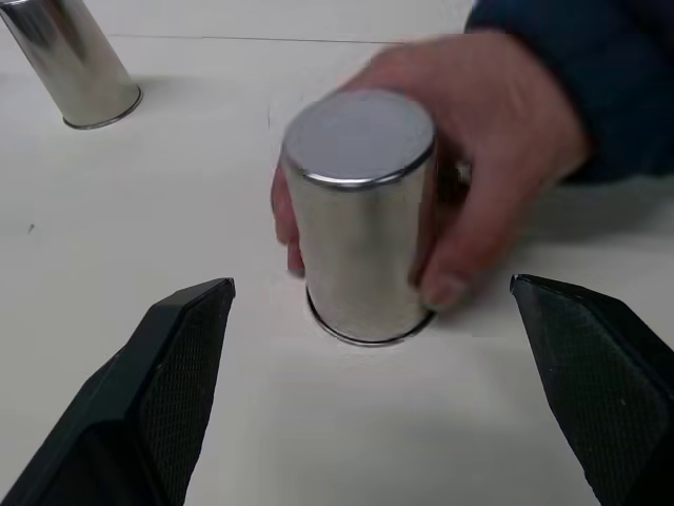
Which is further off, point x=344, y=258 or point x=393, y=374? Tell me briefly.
Point x=393, y=374, I'd say.
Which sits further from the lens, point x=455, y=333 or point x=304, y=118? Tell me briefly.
Point x=455, y=333 is the more distant one.
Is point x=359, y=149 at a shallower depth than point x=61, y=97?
yes
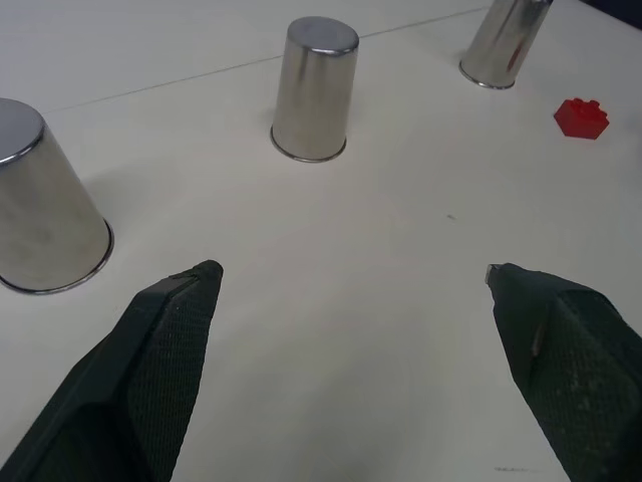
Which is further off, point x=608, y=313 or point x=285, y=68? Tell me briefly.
Point x=285, y=68, I'd say.
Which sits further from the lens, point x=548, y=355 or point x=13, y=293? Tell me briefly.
Point x=13, y=293 is the more distant one.
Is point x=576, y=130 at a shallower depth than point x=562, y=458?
no
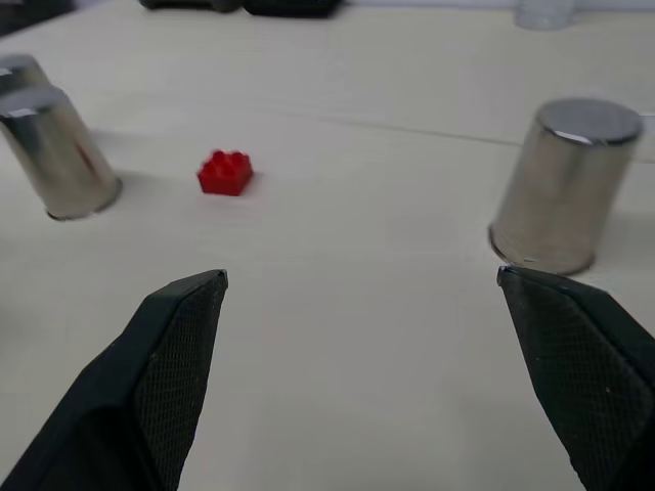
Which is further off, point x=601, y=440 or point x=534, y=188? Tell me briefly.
Point x=534, y=188, I'd say.
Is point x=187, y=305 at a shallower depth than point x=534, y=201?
yes
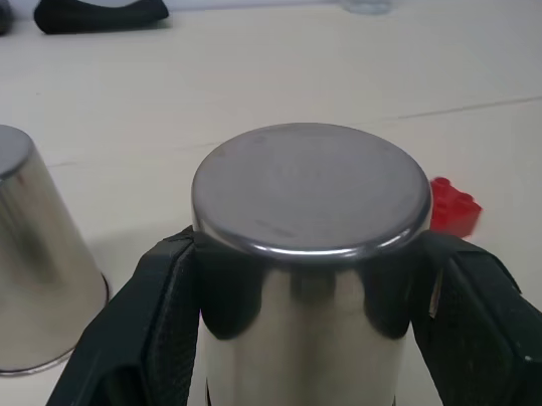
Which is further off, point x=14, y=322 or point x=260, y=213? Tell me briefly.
Point x=14, y=322, I'd say.
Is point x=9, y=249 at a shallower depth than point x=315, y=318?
no
